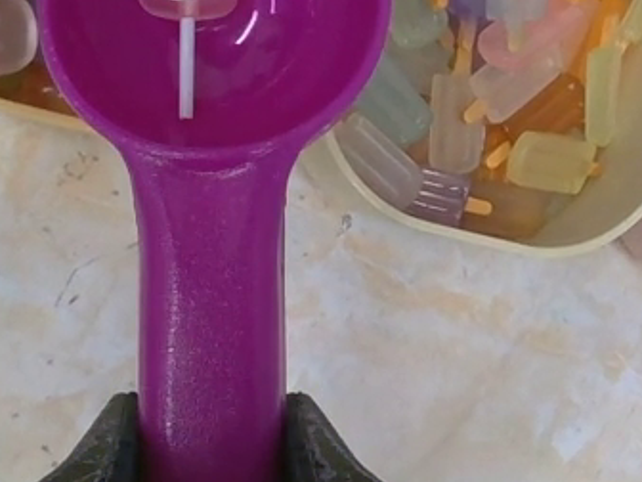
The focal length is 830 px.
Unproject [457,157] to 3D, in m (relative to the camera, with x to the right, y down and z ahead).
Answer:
(0.036, -0.022, 0.230)

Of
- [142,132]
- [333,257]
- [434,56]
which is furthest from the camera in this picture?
[333,257]

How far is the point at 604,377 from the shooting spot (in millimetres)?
277

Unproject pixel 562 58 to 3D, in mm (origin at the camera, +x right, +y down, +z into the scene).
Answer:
(64, -49, 233)

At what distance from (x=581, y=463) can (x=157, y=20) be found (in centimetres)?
21.1

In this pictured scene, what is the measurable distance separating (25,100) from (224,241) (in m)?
0.082

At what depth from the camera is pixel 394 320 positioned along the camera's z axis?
25.4 centimetres

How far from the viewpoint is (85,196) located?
0.224 metres

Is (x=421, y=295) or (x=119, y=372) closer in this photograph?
(x=119, y=372)

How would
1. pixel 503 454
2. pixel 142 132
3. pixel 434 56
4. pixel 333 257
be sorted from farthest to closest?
1. pixel 503 454
2. pixel 333 257
3. pixel 434 56
4. pixel 142 132

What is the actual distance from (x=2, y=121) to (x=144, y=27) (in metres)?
0.100

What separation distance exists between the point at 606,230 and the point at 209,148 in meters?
0.133

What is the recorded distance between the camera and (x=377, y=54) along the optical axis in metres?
0.132

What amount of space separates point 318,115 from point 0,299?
5.17 inches

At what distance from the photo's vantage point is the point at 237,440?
121mm

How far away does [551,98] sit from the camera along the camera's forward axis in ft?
0.772

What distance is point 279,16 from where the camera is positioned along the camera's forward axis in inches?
5.40

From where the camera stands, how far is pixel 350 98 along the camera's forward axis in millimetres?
130

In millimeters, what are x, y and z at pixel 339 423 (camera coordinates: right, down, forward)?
(5, 56, 251)

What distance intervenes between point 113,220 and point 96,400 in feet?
0.169

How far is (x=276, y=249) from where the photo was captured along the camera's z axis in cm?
12.9

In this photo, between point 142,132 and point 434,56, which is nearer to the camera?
point 142,132

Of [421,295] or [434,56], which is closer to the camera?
[434,56]
